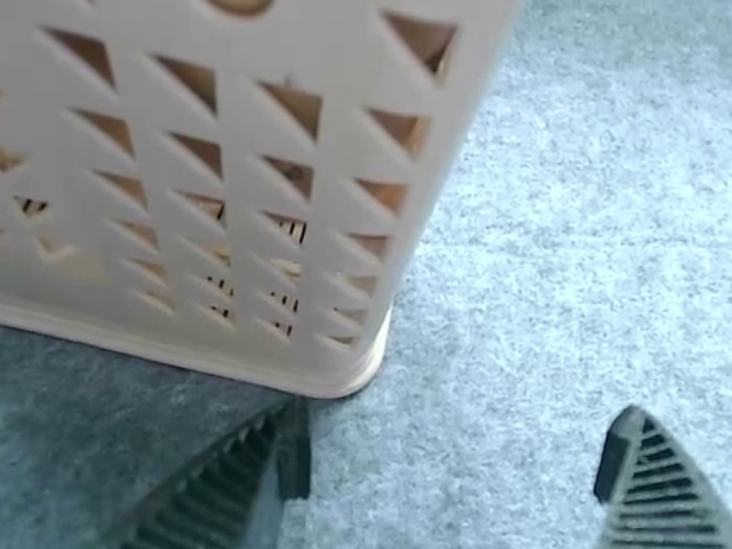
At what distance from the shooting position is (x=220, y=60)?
8.9 cm

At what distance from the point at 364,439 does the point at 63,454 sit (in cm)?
8.1

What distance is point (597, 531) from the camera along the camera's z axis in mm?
178

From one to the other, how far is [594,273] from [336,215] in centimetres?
13.6

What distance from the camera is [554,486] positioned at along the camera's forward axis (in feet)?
0.600

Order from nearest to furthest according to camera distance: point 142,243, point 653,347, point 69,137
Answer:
point 69,137, point 142,243, point 653,347

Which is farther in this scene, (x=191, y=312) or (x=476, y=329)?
(x=476, y=329)

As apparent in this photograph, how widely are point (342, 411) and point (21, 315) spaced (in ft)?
0.310

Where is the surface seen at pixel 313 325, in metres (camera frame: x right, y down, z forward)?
(-0.013, 0.013, 0.155)

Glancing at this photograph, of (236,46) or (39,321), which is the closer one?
(236,46)

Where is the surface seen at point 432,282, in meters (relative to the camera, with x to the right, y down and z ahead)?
(0.022, 0.003, 0.210)

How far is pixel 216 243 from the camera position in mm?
131

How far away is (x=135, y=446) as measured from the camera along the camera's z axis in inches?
6.63

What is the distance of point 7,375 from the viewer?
173 millimetres

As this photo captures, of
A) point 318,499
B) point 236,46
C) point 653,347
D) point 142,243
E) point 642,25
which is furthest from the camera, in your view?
point 642,25

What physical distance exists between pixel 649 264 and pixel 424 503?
12.0 centimetres

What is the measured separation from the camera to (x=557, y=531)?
0.581ft

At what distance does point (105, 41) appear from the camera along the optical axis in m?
0.089

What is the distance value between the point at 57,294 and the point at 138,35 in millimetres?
100

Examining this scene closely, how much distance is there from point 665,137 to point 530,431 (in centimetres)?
14.3

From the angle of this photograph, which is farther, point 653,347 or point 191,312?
point 653,347

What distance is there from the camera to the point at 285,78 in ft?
0.295

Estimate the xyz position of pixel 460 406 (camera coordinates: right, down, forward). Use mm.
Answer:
(29, 40, 190)
